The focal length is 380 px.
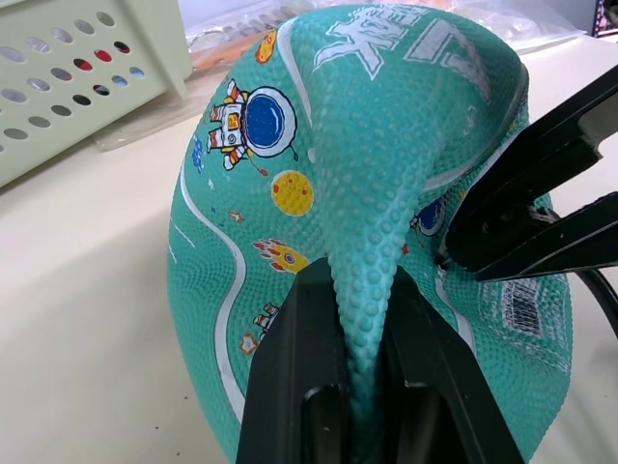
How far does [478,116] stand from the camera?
3.79 inches

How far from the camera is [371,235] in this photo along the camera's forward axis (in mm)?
65

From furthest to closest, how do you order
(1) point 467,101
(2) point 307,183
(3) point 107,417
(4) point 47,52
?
(4) point 47,52, (3) point 107,417, (2) point 307,183, (1) point 467,101

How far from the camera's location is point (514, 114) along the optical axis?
0.354 feet

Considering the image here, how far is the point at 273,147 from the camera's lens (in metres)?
0.115

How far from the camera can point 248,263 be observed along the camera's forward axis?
12.5cm

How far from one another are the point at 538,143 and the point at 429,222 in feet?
0.134

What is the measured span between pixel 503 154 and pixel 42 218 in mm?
285

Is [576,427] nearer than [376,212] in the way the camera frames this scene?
No

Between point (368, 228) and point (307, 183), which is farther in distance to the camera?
point (307, 183)

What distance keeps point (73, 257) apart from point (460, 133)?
0.240m

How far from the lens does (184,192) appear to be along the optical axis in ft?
0.451

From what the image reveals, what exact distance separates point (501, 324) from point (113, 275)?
0.685 feet

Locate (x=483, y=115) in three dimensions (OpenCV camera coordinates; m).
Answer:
(0.044, -0.030, 0.098)

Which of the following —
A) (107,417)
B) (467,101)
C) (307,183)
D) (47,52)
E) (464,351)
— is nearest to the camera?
(464,351)

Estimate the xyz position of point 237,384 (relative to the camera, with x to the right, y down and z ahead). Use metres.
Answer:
(-0.019, 0.039, 0.099)

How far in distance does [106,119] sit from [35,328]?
0.568 ft

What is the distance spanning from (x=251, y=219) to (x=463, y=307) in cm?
7.7

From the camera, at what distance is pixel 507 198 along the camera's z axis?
0.399 feet

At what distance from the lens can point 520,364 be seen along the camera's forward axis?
11.3cm

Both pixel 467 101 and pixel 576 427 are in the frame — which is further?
pixel 576 427

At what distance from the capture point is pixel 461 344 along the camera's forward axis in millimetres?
62

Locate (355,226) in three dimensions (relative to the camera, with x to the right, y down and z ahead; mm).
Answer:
(8, -1, 65)
